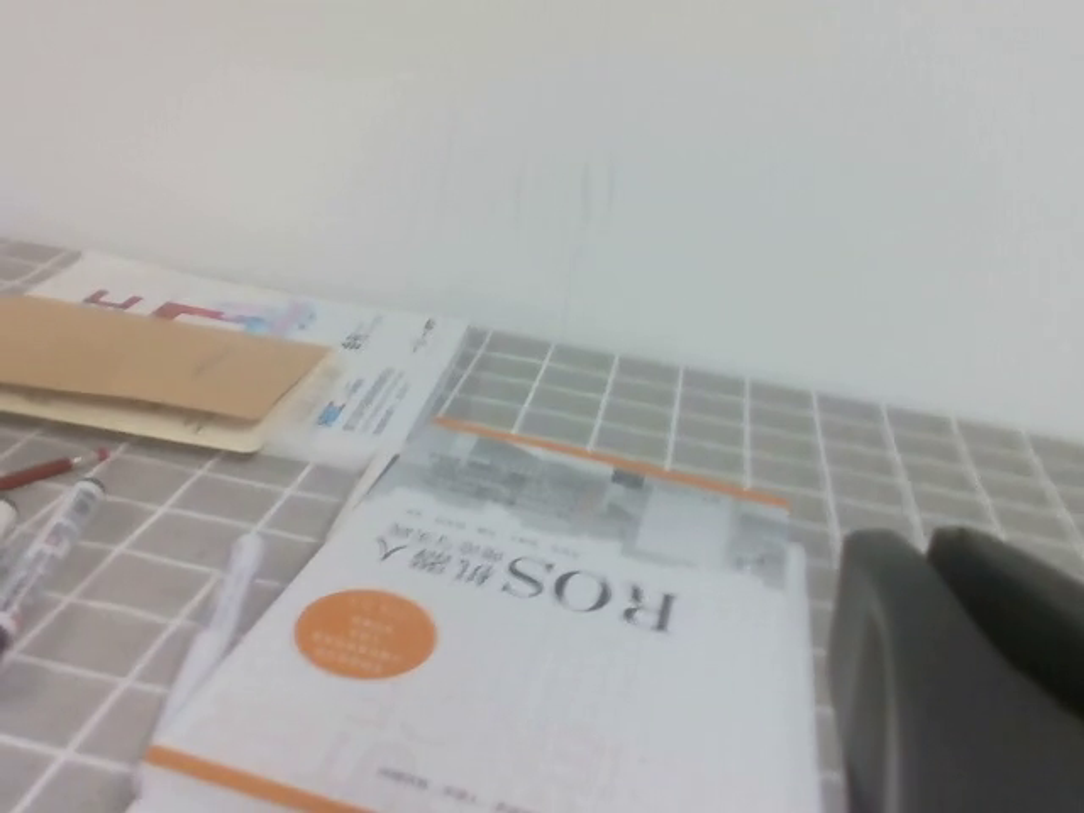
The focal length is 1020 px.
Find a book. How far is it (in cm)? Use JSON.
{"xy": [510, 680], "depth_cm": 36.4}
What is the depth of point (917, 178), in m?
0.658
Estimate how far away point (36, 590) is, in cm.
43.7
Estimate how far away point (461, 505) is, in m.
0.464
